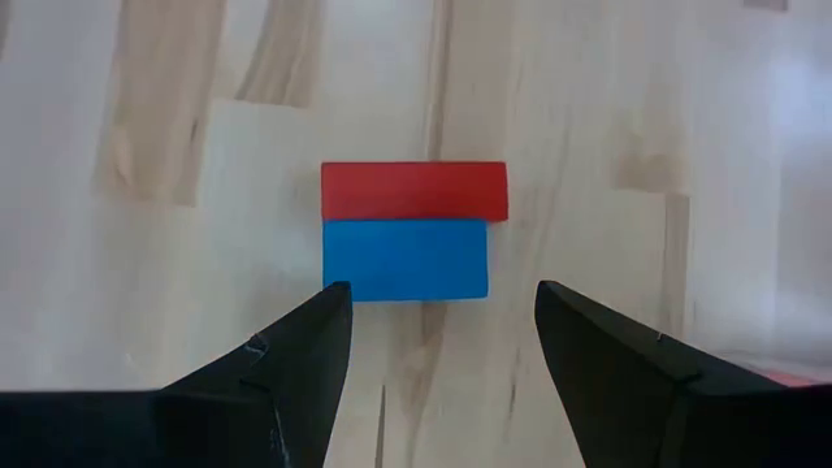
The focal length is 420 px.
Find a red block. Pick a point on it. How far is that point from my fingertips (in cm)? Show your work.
Where the fingertips would meet: at (454, 302), depth: about 10.9 cm
Red block: at (371, 190), depth: about 16.6 cm
Forward = object depth - fingertip depth = 16.6 - 10.9 = 5.7 cm
Right of the fingertips: about -2.7 cm
Down from the fingertips: about -3.4 cm
Straight-line distance = sqrt(forward^2 + right^2 + down^2) = sqrt(5.7^2 + (-2.7)^2 + (-3.4)^2) = 7.2 cm
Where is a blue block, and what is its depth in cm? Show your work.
Pixel: (408, 259)
Edges: (324, 260), (486, 260)
Apparent size = 486 - 324 = 162 px
True size: about 5.9 cm
Depth = focal length * true size / apparent size = 420 * 5.9 / 162 = 15.3 cm
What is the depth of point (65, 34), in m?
0.177
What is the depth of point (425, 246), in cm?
15.4
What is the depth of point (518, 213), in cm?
18.7
